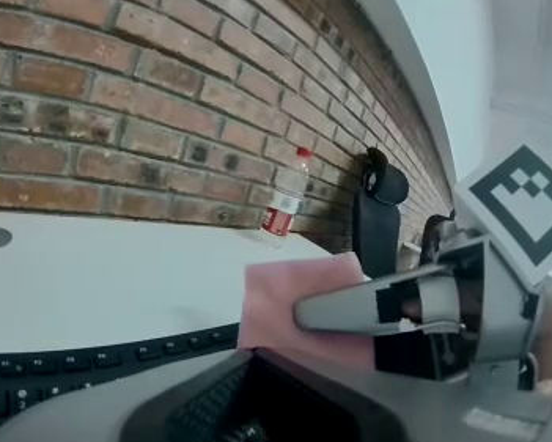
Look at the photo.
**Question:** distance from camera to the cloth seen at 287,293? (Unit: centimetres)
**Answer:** The camera is 17.5 cm from the cloth seen at 287,293.

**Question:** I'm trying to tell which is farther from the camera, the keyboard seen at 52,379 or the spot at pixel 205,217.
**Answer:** It's the spot at pixel 205,217.

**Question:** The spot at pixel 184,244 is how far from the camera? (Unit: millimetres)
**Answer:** About 381 mm.

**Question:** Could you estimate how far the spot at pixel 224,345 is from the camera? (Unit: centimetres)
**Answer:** Somewhere near 17.2 cm.

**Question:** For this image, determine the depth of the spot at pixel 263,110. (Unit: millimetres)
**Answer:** Roughly 500 mm.

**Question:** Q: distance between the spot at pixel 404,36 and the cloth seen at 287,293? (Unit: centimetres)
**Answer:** roughly 79.9 cm

